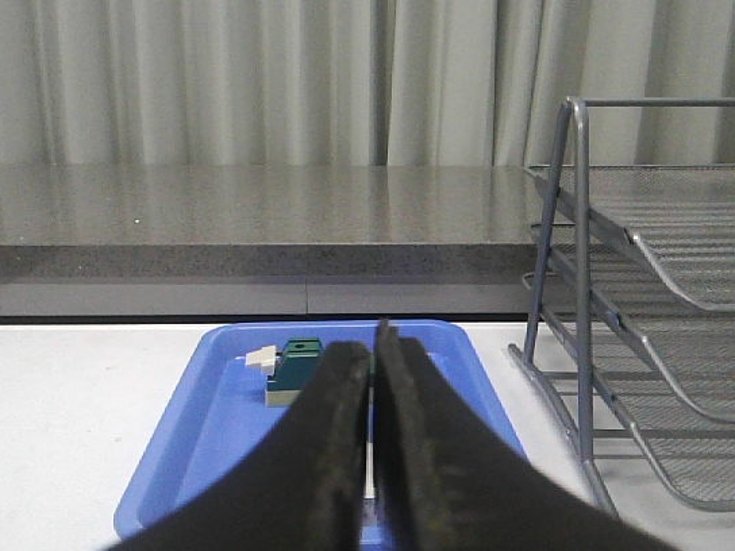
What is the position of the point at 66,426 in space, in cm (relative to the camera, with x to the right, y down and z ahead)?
(-24.8, 12.3, 56.2)

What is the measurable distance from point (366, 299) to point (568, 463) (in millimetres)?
323

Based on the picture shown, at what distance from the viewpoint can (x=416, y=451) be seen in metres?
0.08

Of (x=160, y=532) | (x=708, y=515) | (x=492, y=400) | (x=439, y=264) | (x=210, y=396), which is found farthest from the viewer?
(x=439, y=264)

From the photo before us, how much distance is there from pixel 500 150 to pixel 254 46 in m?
0.53

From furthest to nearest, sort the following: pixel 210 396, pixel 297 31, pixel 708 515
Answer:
1. pixel 297 31
2. pixel 210 396
3. pixel 708 515

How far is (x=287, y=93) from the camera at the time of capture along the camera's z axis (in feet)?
4.20

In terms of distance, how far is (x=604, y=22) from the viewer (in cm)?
123.4

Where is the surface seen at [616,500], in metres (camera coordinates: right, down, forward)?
(0.171, 0.154, 0.469)

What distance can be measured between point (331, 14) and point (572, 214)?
2.930 ft

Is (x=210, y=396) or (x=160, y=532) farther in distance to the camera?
(x=210, y=396)

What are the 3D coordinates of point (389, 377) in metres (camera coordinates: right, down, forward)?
(0.003, 0.016, 0.104)

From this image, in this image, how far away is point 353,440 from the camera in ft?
0.30

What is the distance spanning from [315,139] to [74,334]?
70.4 centimetres

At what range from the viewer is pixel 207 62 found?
1.27m

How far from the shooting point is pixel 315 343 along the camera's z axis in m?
0.60

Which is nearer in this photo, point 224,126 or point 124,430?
point 124,430

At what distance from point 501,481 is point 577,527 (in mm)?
10

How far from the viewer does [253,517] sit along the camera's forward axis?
0.226ft

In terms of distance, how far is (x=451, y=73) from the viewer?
4.122ft

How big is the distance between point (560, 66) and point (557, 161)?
819 millimetres

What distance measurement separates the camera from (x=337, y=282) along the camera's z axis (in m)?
0.76

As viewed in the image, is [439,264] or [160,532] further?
[439,264]
